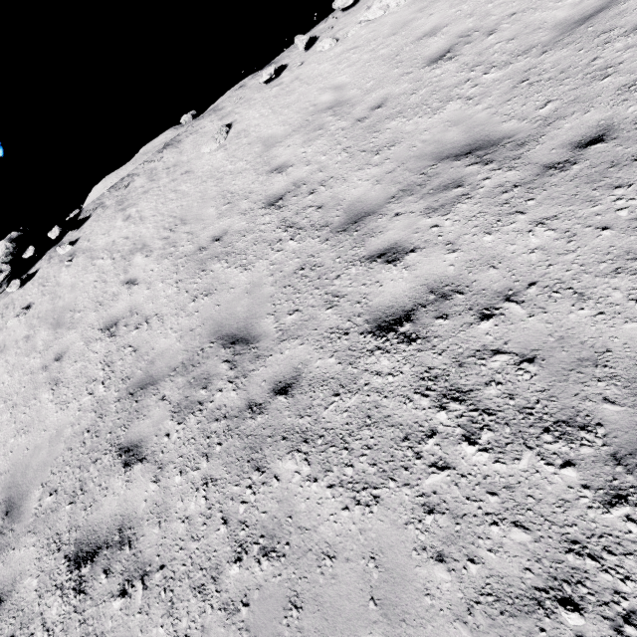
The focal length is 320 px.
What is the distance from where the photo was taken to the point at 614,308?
2.28 metres

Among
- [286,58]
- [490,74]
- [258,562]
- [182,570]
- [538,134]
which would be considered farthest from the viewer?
[286,58]

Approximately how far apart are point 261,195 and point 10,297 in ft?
28.2

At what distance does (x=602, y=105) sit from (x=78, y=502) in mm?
7709

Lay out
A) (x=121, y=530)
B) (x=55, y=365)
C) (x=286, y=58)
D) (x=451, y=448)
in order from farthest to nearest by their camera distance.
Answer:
(x=286, y=58) → (x=55, y=365) → (x=121, y=530) → (x=451, y=448)

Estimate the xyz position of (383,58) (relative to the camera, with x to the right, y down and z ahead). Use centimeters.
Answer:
(146, -582, 712)

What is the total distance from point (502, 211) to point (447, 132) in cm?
233

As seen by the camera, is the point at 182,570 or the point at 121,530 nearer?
the point at 182,570

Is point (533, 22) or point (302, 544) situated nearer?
point (302, 544)

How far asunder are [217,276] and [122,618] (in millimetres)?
4530

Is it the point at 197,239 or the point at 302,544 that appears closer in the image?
the point at 302,544

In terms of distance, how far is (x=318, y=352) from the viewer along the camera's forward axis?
3578 millimetres

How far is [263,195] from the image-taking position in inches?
261

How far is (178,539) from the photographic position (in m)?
2.98

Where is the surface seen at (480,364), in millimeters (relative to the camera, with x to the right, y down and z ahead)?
(1296, 371, 2553)

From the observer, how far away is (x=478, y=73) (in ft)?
17.3

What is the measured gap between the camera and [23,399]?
6.32m

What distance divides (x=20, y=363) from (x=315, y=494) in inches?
317

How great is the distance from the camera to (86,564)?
3334mm

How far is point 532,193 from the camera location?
3.28 m

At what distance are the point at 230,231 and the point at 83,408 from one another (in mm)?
4105

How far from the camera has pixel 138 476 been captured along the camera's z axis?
3744mm

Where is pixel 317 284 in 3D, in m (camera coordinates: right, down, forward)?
(-0.02, -0.47, 4.36)
